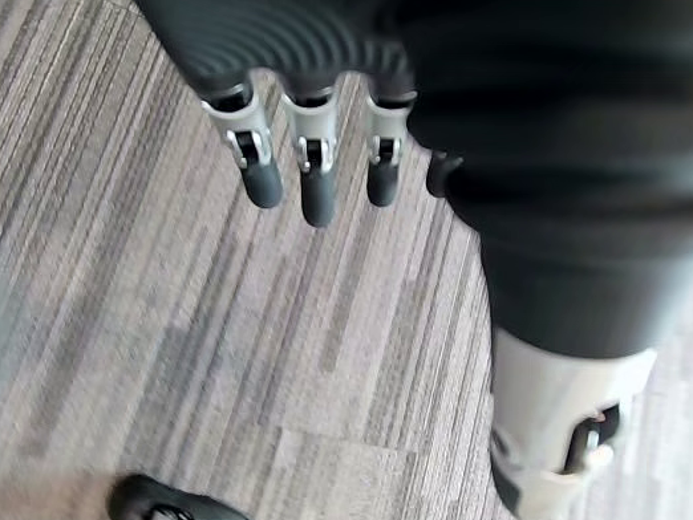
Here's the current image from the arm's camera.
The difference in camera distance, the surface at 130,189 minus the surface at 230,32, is 487 mm.
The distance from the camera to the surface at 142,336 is 551 mm.
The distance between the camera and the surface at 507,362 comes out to 78 mm.
